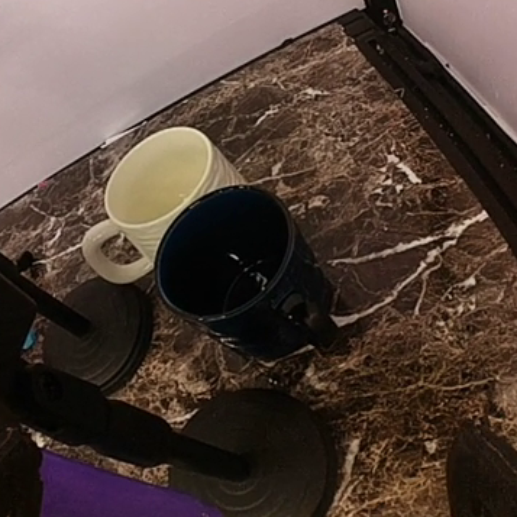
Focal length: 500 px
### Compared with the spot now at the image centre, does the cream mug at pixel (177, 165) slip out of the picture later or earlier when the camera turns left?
later

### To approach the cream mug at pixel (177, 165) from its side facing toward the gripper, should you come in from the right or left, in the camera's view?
right

